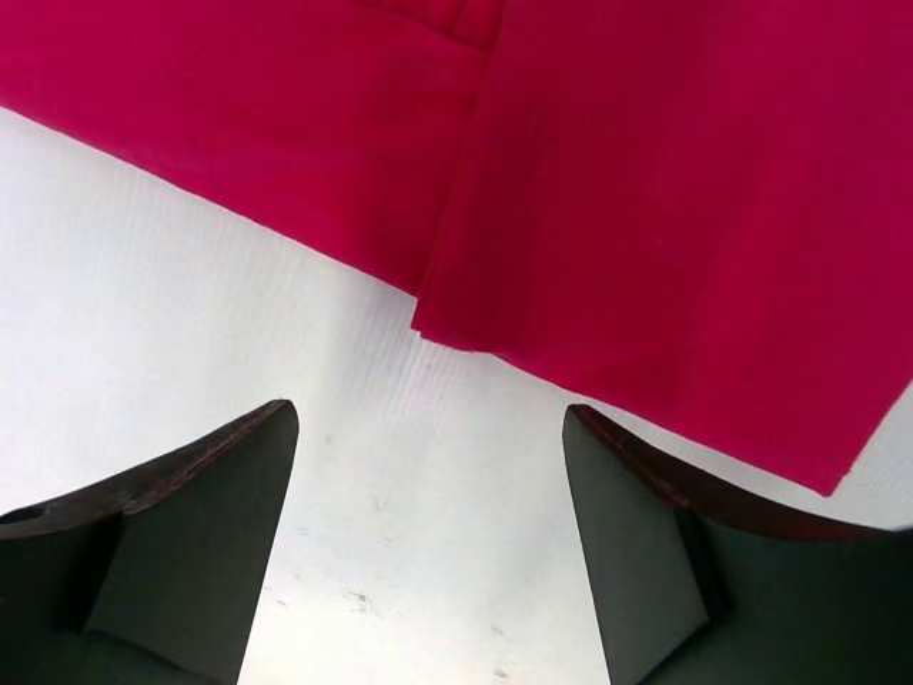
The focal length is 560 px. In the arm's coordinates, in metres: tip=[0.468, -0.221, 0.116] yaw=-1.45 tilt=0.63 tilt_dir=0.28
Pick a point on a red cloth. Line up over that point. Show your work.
Red cloth: pixel (645, 200)
Where the gripper would land: (457, 347)
Error right in the picture ≈ 0.066 m
Error up in the picture ≈ 0.055 m
Picture right, in the arm's axes = (cos(yaw), sin(yaw)) = (cos(-1.45), sin(-1.45)) = (0.121, -0.993)
Picture up, in the arm's axes = (-sin(yaw), cos(yaw)) = (0.993, 0.121)
Move = error right · picture right + error up · picture up = 0.066 · (0.121, -0.993) + 0.055 · (0.993, 0.121) = (0.063, -0.059) m
Goal = tip + move = (0.468, -0.221) + (0.063, -0.059) = (0.531, -0.280) m
Length of the move = √(0.063² + (-0.059)²) = 0.086 m
Lined up to begin with (within 0.02 m)? 0.086 ≥ 0.02, so no
